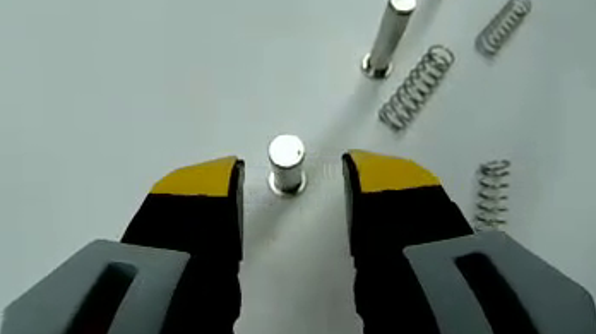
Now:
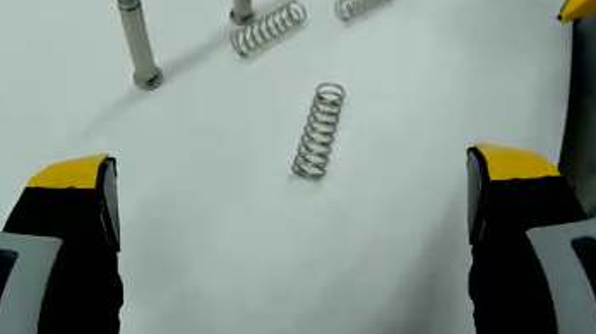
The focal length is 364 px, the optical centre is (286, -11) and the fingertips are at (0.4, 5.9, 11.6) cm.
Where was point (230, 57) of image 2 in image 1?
[380, 132]
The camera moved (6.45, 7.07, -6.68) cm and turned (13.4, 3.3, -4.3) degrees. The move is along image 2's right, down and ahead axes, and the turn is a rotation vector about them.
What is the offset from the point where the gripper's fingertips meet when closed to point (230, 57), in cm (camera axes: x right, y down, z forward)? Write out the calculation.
Match in image 1: (380, 132)
Lens distortion: large, but it mostly cancels out here
Corrected for the turn = (380, 132) rotated by (-13.4, -3.3, 4.3) degrees = (353, 247)
Shift in y = 247 − 57 = 190 px
Pixels from centre = 247 − (-11) = 258 px
Depth = (focal length × move down − pixels from centre × move ahead) ÷ shift = (364 × 7.07 − 258 × (-6.68)) ÷ 190 = (2573.48 − (-1723.44)) ÷ 190 = 4296.92 ÷ 190 = 22.6 cm
Right of the camera = (x − centre x) × depth ÷ focal length = (230 − 286) × 22.6 ÷ 364 = -3.5 cm
Down from the camera = (y − centre y) × depth ÷ focal length = (57 − (-11)) × 22.6 ÷ 364 = 4.2 cm
Offset = (right, down, depth) − fingertips = (-3.5, 4.2, 22.6) − (0.4, 5.9, 11.6) = (-3.9, -1.7, 11.0) cm
Between the fingers? no
